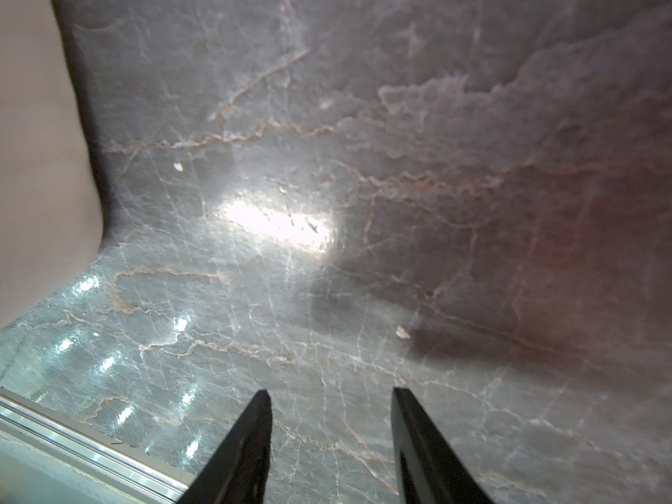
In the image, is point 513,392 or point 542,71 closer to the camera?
point 542,71

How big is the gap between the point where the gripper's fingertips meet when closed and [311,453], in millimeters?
82

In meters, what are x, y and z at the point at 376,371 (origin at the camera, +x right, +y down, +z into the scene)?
(0.016, 0.045, 0.116)

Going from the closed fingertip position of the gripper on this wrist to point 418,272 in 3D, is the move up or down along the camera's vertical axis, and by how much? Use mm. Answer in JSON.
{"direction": "up", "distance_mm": 43}

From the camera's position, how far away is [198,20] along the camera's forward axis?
0.243ft

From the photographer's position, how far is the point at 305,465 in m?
0.163

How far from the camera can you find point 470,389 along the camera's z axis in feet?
0.352

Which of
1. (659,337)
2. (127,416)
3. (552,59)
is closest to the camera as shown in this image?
(552,59)

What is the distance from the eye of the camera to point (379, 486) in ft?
0.503

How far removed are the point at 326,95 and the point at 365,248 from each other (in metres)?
0.043

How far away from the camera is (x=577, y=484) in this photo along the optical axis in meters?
0.115

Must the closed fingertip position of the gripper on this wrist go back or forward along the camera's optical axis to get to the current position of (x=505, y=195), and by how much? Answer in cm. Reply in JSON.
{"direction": "back", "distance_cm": 2.1}

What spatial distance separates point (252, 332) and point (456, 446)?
10.0 centimetres

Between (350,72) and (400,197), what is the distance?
3.3 centimetres

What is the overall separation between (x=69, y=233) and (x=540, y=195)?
144 mm

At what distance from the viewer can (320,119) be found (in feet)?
0.255

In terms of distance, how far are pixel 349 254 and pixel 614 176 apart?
6.9 cm

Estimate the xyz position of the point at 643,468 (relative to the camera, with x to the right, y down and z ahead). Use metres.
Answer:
(0.109, 0.072, 0.103)

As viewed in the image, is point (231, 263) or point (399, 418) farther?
point (231, 263)

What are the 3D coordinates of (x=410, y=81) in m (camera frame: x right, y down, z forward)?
(0.018, -0.039, 0.069)

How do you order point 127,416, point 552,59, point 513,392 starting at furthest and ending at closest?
point 127,416
point 513,392
point 552,59

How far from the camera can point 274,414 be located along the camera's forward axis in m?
0.148

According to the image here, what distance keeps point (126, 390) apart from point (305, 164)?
192 mm

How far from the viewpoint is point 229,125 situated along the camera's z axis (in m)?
0.085

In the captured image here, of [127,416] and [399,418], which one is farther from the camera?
[127,416]

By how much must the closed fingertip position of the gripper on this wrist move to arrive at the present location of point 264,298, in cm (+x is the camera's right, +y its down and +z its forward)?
(-2.8, -3.2, 1.7)

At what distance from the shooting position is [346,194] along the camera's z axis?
0.280 ft
